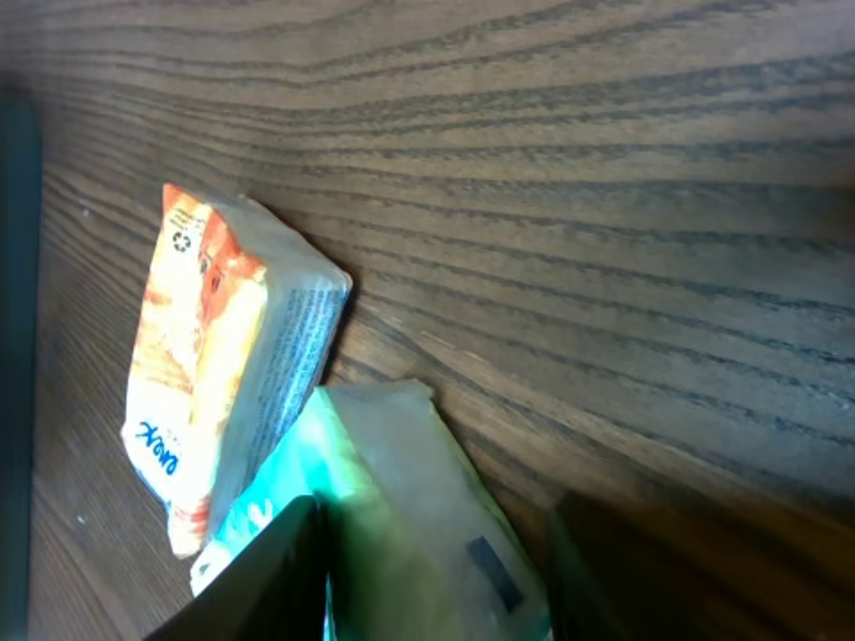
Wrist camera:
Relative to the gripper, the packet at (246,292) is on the left.
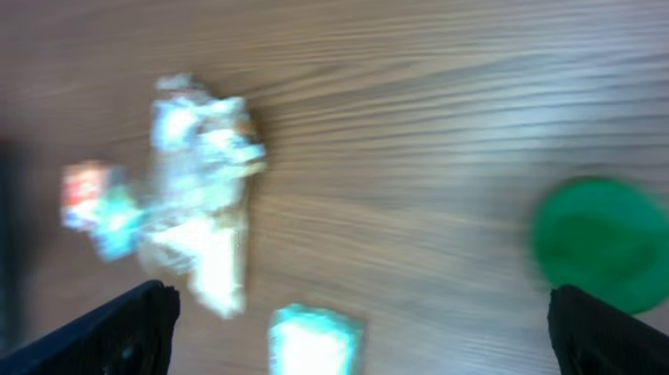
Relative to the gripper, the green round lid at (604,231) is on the right.
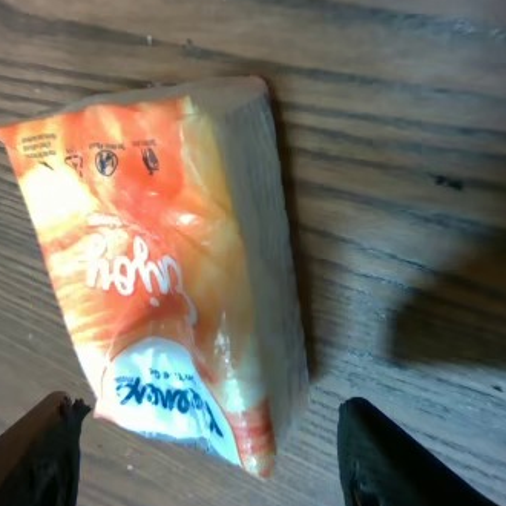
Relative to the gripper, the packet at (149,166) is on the left.
